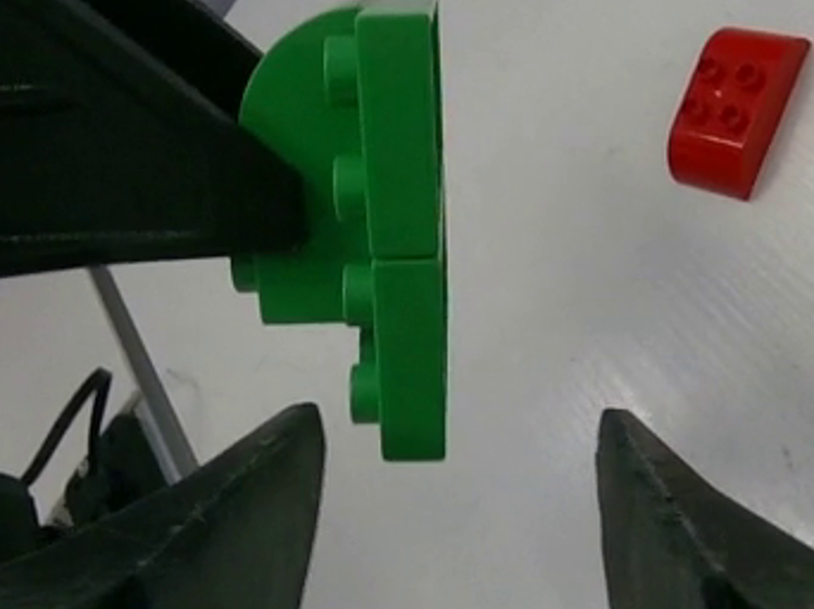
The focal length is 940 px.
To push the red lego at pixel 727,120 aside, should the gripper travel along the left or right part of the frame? Right.
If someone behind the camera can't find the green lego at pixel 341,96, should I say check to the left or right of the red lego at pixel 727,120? Left.
